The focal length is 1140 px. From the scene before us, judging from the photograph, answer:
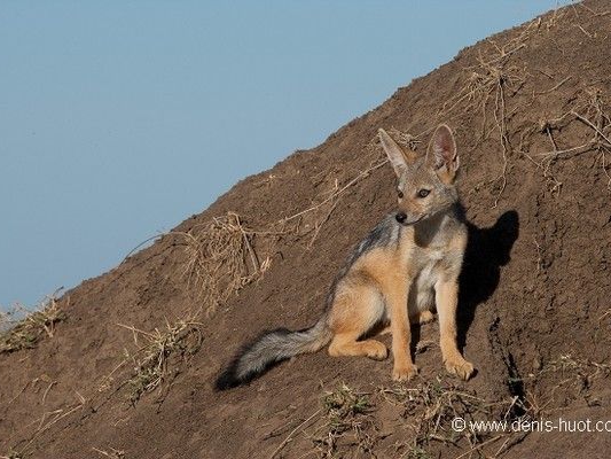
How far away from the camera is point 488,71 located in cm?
1171

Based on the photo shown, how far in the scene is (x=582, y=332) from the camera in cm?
996

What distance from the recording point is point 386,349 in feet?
31.0

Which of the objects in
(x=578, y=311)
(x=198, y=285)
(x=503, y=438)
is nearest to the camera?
(x=503, y=438)

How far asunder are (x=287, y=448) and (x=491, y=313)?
2.18m

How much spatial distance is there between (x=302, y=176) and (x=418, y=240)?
149 inches

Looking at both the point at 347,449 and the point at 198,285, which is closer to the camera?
the point at 347,449

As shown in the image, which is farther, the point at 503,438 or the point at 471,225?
the point at 471,225

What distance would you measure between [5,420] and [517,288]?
5.58 m

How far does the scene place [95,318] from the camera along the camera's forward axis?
40.9 feet

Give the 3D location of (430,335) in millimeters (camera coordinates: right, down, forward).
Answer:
(1057, 897, 9625)

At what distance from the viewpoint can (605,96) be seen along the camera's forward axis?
11030 millimetres

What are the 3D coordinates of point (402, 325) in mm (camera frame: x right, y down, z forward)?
(771, 758, 9006)

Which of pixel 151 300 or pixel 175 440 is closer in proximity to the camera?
pixel 175 440

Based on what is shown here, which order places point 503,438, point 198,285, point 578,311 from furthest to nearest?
point 198,285 → point 578,311 → point 503,438

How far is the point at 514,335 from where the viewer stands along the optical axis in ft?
32.1

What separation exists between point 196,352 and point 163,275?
1.60 metres

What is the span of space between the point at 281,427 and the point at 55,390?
380 centimetres

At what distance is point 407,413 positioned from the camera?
28.2ft

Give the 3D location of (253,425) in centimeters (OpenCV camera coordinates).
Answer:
(-42, 161, 934)

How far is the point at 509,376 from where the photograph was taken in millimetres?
9239

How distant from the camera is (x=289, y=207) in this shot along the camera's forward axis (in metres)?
12.3

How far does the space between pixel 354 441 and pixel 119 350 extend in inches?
162
